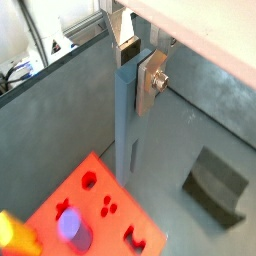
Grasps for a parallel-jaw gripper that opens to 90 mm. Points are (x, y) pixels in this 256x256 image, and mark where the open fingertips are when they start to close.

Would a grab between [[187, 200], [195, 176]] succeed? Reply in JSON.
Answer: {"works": false, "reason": "off_balance"}

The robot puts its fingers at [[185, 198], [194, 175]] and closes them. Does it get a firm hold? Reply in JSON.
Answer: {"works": false, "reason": "off_balance"}

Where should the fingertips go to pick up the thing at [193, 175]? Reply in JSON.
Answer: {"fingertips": [[204, 215], [212, 191]]}

